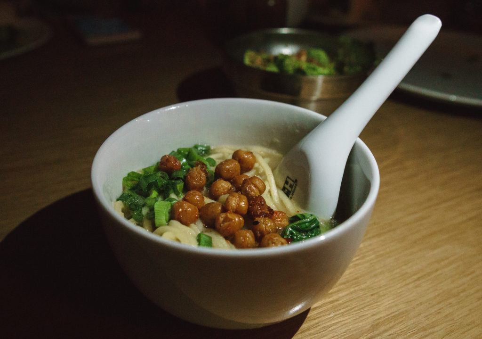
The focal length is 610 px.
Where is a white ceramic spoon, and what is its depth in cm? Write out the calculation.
Pixel: (349, 124)
Endpoints: (294, 198), (432, 15)
Apparent span = √((432 − 294)² + (198 − 15)²) = 229 px
True span ≈ 11.1 cm
Depth = focal length × true span / apparent span = 610 × 11.1 / 229 = 29.6 cm
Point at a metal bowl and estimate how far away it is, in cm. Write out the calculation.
Pixel: (285, 83)
Endpoints: (225, 53), (354, 90)
Apparent span = √((354 − 225)² + (90 − 53)²) = 134 px
True span ≈ 8.9 cm
Depth = focal length × true span / apparent span = 610 × 8.9 / 134 = 40.5 cm
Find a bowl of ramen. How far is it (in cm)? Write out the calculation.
Pixel: (224, 212)
Endpoints: (92, 169), (354, 254)
Apparent span = √((354 − 92)² + (254 − 169)²) = 275 px
True span ≈ 12.6 cm
Depth = focal length × true span / apparent span = 610 × 12.6 / 275 = 27.9 cm
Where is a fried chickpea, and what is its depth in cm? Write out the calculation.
Pixel: (228, 223)
Endpoints: (215, 226), (244, 219)
Apparent span = √((244 − 215)² + (226 − 219)²) = 30 px
True span ≈ 1.3 cm
Depth = focal length × true span / apparent span = 610 × 1.3 / 30 = 26.4 cm
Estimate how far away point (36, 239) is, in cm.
30.8
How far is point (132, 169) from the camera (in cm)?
30.6
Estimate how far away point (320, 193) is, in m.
0.292
